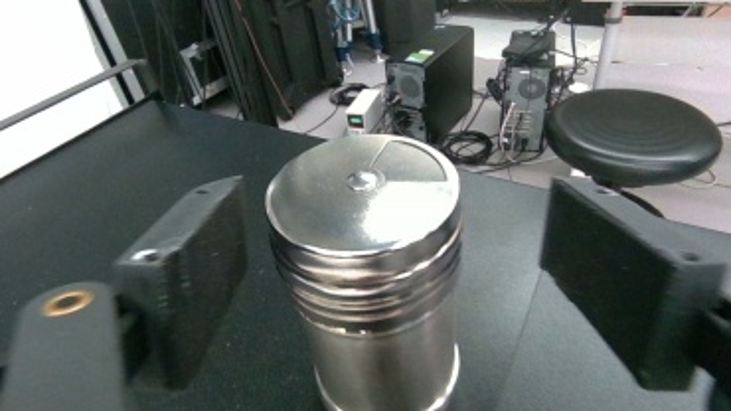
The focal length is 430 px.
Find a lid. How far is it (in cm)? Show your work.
Location: (362, 210)
Endpoints: (267, 213), (457, 203)
Apparent size = sqrt((457 - 267)**2 + (213 - 203)**2) = 190 px
Real size ~ 3.7 cm
Depth = focal length * real size / apparent size = 430 * 3.7 / 190 = 8.4 cm
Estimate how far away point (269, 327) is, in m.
0.158
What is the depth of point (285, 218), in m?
0.084
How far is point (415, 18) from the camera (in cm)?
225.1
